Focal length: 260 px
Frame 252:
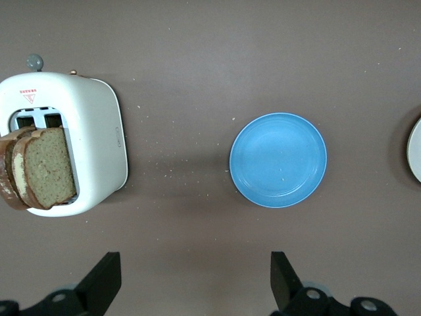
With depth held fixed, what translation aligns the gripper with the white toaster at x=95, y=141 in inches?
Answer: Left by 7 inches / up by 3 inches
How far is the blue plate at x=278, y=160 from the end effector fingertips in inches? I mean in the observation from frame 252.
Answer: 16 inches
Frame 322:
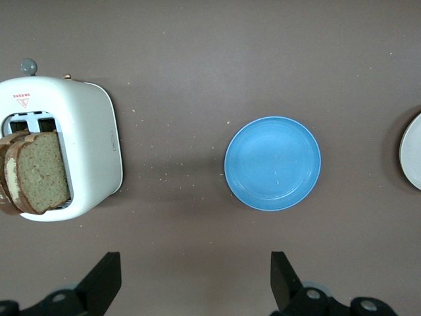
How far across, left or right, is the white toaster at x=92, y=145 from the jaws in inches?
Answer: Left by 7 inches
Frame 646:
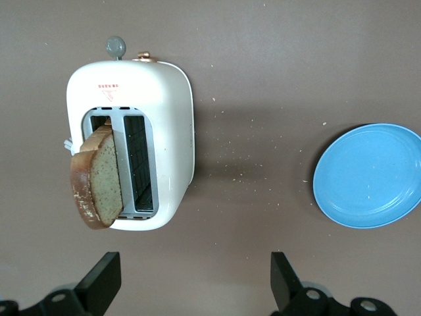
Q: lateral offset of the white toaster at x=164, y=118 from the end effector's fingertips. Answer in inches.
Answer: Left by 2 inches
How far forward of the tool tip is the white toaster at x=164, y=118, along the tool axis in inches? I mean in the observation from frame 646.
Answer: 6 inches
